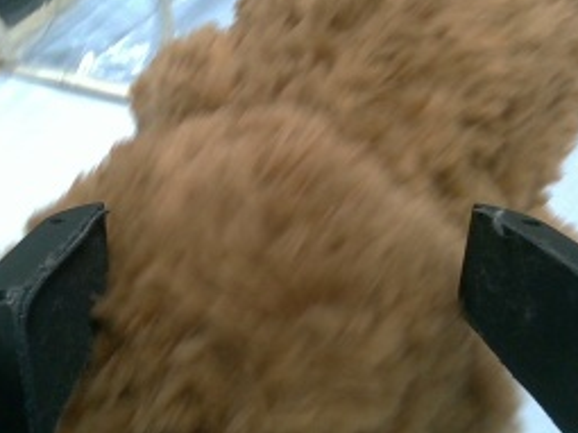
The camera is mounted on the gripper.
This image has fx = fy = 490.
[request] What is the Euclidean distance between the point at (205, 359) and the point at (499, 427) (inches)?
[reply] 2.3 inches or so.
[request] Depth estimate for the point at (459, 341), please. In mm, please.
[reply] Looks like 99 millimeters.
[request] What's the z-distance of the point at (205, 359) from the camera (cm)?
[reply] Roughly 8.6 centimeters from the viewpoint.
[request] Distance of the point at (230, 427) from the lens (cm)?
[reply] I'd say 8.5 centimeters.
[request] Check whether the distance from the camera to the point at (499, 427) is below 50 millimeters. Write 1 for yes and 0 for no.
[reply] 0
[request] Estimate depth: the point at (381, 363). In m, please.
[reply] Looks like 0.090 meters.
